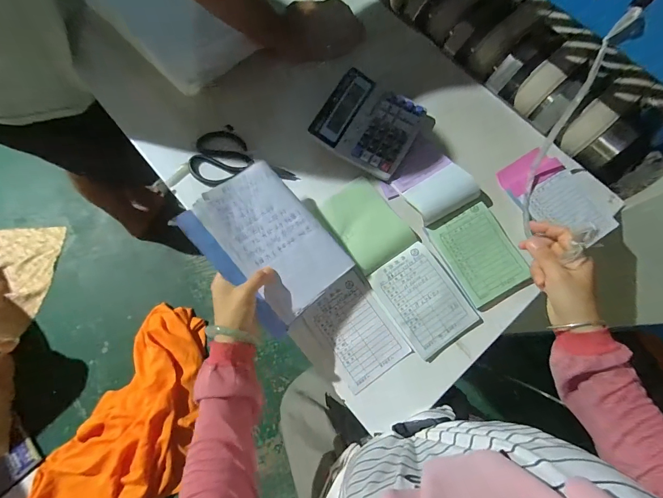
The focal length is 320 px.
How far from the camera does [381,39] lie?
61.5 cm

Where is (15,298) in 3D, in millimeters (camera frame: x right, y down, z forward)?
(-1260, 197, 1288)

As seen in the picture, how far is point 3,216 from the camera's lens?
1.458m

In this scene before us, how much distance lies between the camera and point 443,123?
0.585 metres

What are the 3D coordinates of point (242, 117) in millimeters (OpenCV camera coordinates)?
(-172, -254, 624)

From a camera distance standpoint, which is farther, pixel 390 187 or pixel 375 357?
pixel 390 187

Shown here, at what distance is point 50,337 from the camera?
1.262 m

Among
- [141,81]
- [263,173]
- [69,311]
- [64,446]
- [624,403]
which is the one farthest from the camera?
[69,311]

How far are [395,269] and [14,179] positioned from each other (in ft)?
6.125

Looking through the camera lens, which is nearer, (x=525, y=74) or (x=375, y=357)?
(x=375, y=357)

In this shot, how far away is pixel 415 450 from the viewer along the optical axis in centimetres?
33.3

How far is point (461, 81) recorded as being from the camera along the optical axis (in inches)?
23.52

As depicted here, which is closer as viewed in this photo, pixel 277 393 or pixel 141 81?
pixel 141 81

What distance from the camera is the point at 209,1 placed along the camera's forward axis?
20.64 inches

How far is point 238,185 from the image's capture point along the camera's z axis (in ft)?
1.524

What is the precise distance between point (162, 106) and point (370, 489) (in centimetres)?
71.4

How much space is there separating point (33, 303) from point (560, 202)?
178.2 centimetres

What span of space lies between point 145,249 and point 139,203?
238 millimetres

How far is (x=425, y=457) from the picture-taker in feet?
1.005

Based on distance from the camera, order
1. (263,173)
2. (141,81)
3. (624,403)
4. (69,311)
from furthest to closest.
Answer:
(69,311), (141,81), (263,173), (624,403)

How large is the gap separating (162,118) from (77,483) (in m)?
1.299

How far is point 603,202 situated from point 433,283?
0.321 metres

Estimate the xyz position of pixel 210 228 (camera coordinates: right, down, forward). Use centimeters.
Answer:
(-16.4, -2.7, 44.0)
